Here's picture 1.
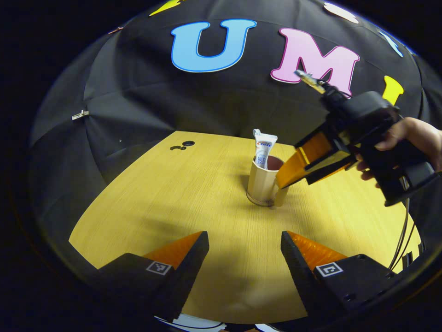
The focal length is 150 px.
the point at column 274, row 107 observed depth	52.1 centimeters
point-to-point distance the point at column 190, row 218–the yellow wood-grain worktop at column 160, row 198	10.5 centimeters
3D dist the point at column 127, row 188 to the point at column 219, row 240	29.9 centimeters
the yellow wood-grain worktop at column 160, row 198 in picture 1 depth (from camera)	34.6 centimeters
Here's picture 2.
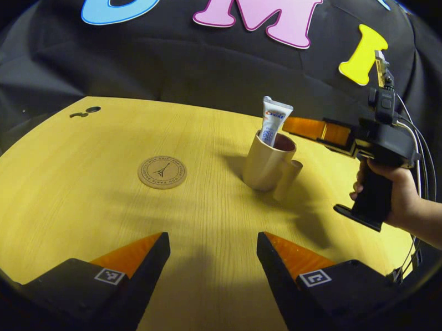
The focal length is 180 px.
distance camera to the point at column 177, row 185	30.0 centimeters
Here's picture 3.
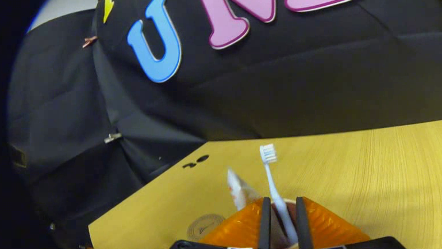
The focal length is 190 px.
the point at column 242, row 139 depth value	64.6 centimeters
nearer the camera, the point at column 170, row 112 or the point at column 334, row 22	the point at column 334, row 22
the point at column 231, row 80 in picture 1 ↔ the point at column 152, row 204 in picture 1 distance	53.3 centimeters
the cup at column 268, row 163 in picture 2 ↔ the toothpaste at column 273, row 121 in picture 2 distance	7.8 centimeters
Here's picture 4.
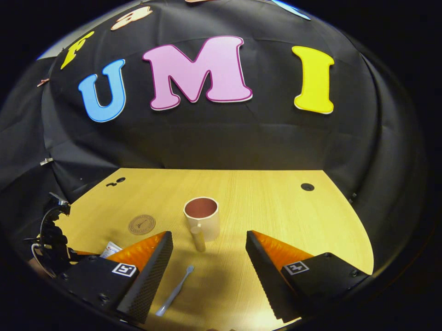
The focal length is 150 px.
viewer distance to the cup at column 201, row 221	25.9 centimeters
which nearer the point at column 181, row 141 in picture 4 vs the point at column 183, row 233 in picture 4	the point at column 183, row 233 in picture 4
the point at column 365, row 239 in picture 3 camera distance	5.4 centimeters
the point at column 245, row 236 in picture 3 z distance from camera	8.6 centimeters
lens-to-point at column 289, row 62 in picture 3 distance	33.6 centimeters
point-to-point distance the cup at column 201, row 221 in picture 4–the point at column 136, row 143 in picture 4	51.5 centimeters
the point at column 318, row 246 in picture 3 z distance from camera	6.4 centimeters
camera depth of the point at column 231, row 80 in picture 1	47.3 centimeters
